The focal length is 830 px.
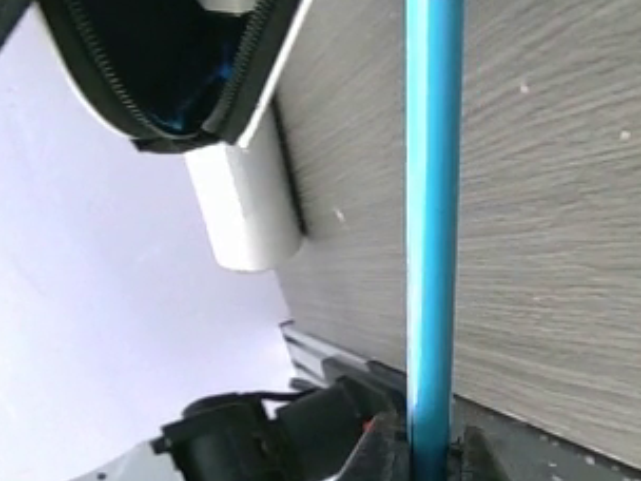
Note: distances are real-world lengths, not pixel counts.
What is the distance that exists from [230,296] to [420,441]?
780 mm

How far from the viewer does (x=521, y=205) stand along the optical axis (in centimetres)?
27.5

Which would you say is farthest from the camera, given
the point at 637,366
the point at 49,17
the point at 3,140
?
the point at 3,140

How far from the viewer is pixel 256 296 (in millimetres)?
899

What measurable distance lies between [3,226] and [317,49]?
51.8cm

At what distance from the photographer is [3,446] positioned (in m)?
0.846

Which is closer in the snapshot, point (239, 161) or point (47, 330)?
point (239, 161)

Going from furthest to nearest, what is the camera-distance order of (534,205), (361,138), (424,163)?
(361,138) > (534,205) > (424,163)

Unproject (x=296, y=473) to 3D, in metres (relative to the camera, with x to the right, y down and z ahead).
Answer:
(-0.016, 0.158, 0.556)

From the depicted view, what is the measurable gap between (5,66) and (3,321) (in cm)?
24.2

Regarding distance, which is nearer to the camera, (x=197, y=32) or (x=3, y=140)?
(x=197, y=32)

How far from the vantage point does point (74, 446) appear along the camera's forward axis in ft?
2.821

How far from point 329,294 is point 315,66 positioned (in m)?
0.215

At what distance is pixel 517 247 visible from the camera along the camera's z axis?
0.288 m

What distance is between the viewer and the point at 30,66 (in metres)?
0.856

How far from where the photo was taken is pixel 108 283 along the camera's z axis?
34.19 inches

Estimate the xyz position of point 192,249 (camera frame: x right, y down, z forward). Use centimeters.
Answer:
(-12.8, 1.2, 88.6)

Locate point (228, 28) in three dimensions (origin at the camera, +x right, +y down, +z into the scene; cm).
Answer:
(-2.3, -5.5, 23.0)

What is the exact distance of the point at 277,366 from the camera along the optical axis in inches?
35.54

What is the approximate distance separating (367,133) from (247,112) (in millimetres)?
184

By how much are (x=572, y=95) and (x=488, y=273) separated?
4.33 inches

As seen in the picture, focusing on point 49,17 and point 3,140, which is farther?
point 3,140

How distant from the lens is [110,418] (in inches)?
34.15
